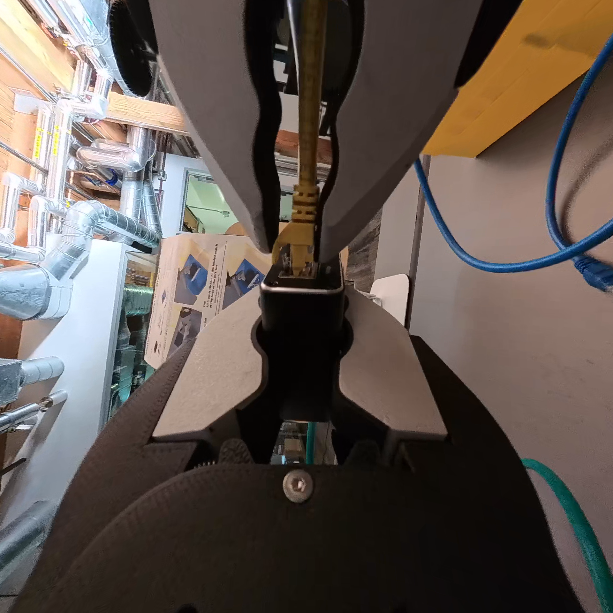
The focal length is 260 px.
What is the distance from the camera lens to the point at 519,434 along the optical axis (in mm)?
236

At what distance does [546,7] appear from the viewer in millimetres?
175

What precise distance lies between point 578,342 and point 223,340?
0.876 feet

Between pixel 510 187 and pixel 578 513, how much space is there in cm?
29.6

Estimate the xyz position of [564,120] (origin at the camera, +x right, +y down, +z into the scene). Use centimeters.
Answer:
(23.4, -16.9, 23.3)

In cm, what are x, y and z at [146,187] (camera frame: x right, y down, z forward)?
(-203.1, -150.5, 326.3)

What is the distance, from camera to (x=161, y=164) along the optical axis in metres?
3.702

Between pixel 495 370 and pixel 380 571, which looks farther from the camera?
pixel 495 370

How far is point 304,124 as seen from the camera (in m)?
0.074

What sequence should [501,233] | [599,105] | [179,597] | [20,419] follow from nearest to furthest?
[179,597] → [599,105] → [501,233] → [20,419]

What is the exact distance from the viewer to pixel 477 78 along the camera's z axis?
226mm

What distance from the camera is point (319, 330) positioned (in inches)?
3.40

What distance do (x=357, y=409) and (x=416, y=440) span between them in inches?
0.60

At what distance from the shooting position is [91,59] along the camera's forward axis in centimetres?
213.8

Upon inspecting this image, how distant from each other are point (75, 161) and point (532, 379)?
409.0cm

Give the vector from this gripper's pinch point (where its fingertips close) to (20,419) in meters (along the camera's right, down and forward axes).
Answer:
(-2.209, 0.878, 1.841)

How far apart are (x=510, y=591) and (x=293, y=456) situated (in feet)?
14.560

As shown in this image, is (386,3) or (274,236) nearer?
(386,3)

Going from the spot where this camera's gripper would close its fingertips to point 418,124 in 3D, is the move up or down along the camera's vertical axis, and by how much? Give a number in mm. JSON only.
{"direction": "up", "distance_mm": 33}

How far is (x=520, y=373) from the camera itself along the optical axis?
24.3 cm

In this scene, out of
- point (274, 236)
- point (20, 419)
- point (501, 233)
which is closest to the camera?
point (274, 236)

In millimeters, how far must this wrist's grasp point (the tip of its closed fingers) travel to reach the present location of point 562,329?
225

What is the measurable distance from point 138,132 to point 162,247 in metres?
3.084

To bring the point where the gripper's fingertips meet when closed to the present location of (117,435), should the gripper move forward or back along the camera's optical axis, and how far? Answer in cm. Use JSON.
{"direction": "back", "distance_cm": 8.1}

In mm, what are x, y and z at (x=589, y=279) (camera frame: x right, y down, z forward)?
(212, -20, 192)

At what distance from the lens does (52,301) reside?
2.234m

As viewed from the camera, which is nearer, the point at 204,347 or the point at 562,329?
the point at 204,347
